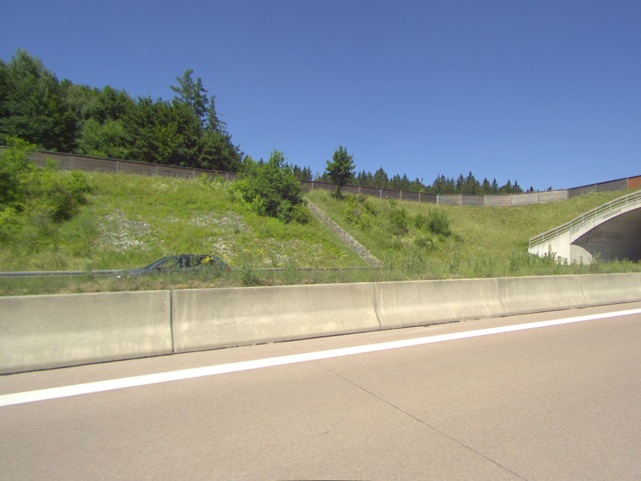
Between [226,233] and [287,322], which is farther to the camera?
[226,233]

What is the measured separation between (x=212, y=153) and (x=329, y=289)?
55.7m

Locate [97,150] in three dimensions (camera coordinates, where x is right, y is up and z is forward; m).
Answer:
(-28.45, 10.98, 50.84)

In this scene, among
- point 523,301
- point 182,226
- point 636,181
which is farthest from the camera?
point 636,181

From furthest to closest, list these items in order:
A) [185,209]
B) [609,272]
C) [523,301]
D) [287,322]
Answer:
1. [185,209]
2. [609,272]
3. [523,301]
4. [287,322]

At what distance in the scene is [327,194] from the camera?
50904 mm

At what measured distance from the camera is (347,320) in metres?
6.74

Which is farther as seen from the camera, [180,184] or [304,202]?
[304,202]

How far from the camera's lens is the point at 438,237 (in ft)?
149

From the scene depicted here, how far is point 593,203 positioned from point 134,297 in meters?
62.1

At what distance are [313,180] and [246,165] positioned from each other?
13.4 m

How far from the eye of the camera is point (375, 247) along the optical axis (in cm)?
3903

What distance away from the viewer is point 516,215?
197 feet

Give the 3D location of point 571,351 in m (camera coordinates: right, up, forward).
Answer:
(3.59, -1.52, 5.57)

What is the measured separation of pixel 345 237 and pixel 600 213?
3467 cm

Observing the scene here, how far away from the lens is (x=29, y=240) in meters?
24.1

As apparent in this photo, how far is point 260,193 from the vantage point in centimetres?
4110

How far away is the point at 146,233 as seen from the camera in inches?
1203

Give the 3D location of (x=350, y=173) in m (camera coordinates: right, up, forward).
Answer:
(3.79, 8.18, 49.99)

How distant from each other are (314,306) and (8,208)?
28.8 meters

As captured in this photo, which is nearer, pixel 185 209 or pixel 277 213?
pixel 185 209

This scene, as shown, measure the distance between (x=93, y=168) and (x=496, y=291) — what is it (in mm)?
42355

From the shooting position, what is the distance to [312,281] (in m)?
6.87
